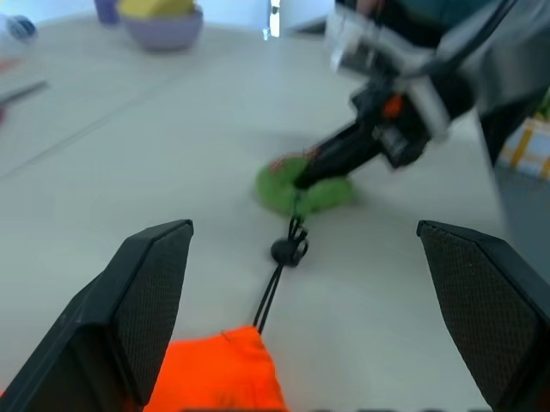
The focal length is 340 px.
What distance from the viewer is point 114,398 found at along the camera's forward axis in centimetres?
6.4

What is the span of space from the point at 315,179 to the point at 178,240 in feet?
0.636

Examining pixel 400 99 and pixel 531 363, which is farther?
pixel 400 99

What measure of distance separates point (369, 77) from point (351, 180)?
8.8cm

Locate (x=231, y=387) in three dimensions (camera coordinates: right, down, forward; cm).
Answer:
(-2.0, 8.2, 15.3)

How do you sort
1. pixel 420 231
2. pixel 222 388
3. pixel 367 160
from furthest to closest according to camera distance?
1. pixel 367 160
2. pixel 222 388
3. pixel 420 231

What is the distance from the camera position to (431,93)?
0.220 metres

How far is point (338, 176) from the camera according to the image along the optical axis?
0.899 ft

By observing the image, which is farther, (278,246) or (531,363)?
(278,246)

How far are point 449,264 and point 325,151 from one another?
194 millimetres

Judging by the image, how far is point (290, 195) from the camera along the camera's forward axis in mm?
269

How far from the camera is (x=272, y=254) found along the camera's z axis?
22.4 centimetres

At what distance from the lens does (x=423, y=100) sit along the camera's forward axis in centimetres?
22.1

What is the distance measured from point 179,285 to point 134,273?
0.094ft

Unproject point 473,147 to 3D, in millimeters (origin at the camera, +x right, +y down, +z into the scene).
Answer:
(210, -64, 356)

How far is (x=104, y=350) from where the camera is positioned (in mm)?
60

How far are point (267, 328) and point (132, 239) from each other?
12.4 centimetres

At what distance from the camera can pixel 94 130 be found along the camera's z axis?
34.8 centimetres

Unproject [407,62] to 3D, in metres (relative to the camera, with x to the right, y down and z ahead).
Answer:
(0.086, -0.095, 0.220)

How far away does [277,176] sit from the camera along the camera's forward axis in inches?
10.96

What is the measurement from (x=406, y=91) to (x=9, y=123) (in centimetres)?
38.9

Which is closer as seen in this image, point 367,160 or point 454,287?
point 454,287

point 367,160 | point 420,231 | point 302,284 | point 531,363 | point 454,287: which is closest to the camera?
point 531,363
